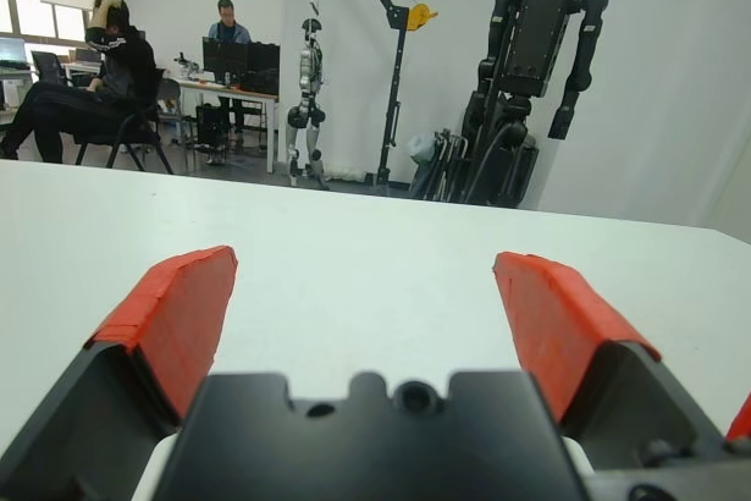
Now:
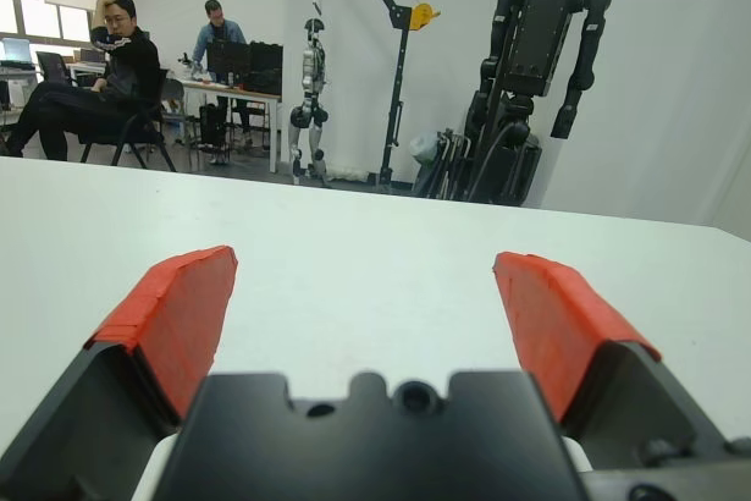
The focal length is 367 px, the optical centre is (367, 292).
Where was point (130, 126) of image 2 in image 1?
[125, 126]
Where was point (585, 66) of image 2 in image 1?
[582, 67]
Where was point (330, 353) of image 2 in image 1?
[330, 355]
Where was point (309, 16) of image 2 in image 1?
[306, 16]
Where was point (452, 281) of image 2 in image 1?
[451, 282]
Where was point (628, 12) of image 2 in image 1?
[626, 12]
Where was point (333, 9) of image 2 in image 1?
[331, 9]
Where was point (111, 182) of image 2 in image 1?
[107, 184]
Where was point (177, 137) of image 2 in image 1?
[173, 137]
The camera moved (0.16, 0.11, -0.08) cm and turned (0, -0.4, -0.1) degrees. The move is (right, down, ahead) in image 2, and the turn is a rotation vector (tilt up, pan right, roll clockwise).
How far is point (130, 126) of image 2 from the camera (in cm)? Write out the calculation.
Match in image 1: (125, 126)
Lens distortion: small
Without the rotation = (125, 126) rotated by (0, 0.4, 0.1) degrees = (129, 126)
Shift in x = 129 − 130 = -1 px, too small to triangulate
Depth by eye ≈ 251.3 cm
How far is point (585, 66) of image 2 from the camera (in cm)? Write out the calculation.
Match in image 1: (582, 67)
Lens distortion: small
Without the rotation = (582, 67) rotated by (0, 0.4, 0.1) degrees = (586, 66)
Shift in x = 586 − 585 = 1 px, too small to triangulate
Depth by eye ≈ 209.1 cm
